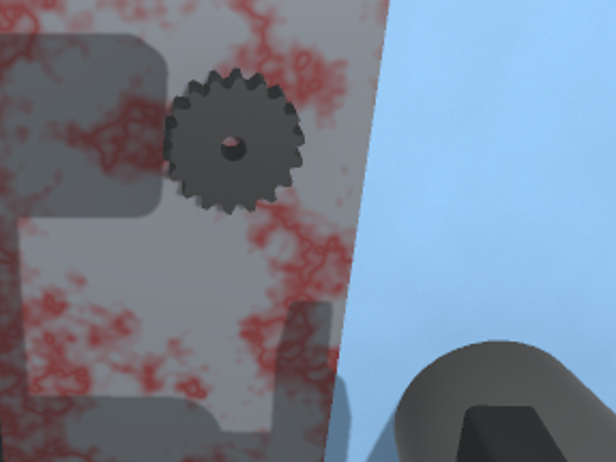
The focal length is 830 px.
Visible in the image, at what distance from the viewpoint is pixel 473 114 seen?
0.22 meters

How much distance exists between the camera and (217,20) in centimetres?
19.7

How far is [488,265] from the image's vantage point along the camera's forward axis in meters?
0.24

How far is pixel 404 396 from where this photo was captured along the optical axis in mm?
250

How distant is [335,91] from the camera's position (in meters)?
0.21

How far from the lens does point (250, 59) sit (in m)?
0.20

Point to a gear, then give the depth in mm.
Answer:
(237, 162), 201 mm

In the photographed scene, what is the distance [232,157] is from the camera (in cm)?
20.3

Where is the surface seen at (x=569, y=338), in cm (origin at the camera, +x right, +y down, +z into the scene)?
(7.2, 3.0, 25.2)

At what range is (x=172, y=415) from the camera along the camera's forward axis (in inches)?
9.53
